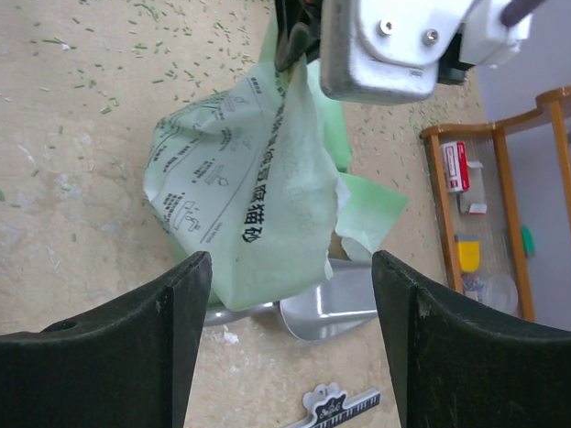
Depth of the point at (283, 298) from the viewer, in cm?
Roughly 17.9 centimetres from the viewpoint.
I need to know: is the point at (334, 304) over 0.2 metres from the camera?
Yes
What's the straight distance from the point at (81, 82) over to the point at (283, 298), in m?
Best guess: 0.273 metres.
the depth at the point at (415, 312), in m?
Roughly 0.097 metres.
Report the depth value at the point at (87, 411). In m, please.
The point at (87, 411) sits about 0.065 metres away.
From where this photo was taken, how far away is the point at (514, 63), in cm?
The point at (514, 63) sits about 56.9 centimetres away.
